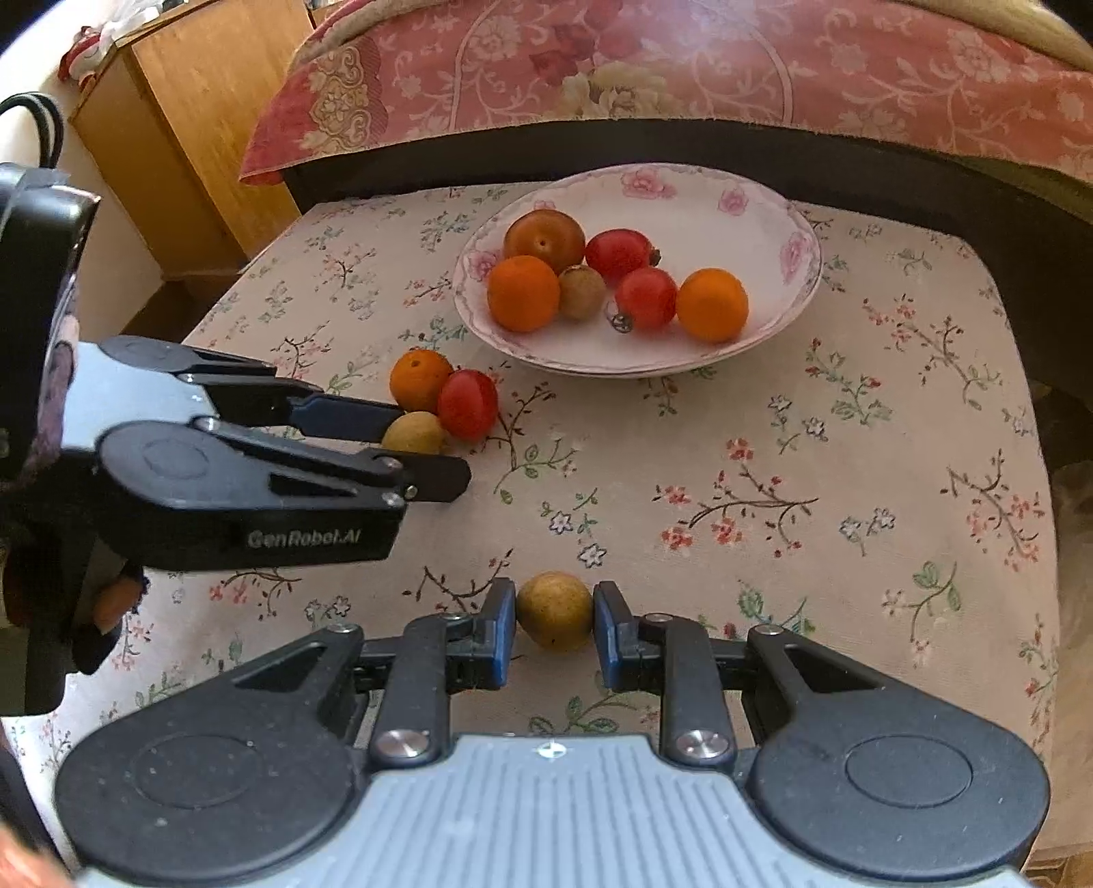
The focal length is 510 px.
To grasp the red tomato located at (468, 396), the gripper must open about 2.7 cm.
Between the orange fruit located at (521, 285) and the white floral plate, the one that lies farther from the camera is the white floral plate.
